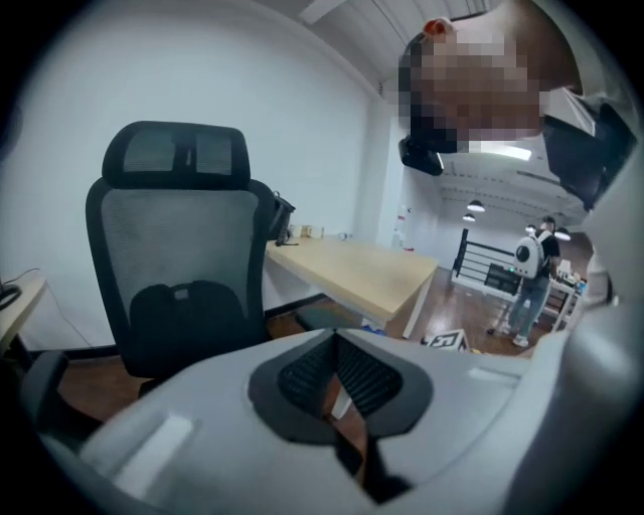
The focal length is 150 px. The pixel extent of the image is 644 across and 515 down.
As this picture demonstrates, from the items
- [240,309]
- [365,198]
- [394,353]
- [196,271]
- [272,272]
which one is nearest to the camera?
[394,353]

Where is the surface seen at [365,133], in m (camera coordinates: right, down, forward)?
(0.448, -1.367, 1.356)

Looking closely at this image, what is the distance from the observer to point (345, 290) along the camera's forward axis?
39.7 cm

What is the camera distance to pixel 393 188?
1.558 m

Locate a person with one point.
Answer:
[533, 277]

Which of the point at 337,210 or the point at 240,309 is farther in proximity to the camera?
the point at 337,210

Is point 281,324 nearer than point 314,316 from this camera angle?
No

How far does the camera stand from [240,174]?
0.952 feet

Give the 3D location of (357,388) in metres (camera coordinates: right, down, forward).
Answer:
(0.021, 0.083, 0.077)

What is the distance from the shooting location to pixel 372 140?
139.7 centimetres

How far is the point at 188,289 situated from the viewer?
272mm

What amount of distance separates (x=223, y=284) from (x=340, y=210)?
1.251 meters

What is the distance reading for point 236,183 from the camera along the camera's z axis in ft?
0.975

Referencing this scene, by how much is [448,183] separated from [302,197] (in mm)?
4942

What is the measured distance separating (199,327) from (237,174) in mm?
367

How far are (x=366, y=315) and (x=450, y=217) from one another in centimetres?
532.9

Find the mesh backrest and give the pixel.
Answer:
[180, 262]

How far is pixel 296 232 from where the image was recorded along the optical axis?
3.518 feet

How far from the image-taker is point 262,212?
366 mm
